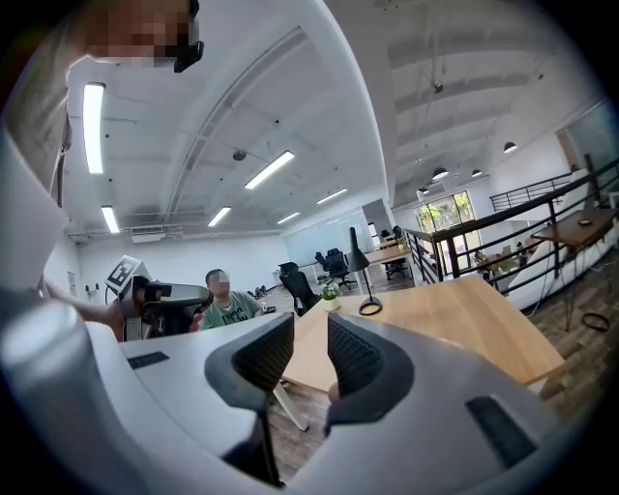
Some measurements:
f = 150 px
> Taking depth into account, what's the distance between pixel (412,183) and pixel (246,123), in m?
Roughly 6.576m.
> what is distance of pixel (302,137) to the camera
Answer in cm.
284.3cm, roughly.
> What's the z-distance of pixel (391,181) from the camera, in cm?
Close to 288.8cm.
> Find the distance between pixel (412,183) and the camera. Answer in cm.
Roughly 535.1cm from the viewpoint.
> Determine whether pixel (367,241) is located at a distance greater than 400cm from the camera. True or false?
true
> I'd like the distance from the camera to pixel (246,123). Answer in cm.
200.5cm.
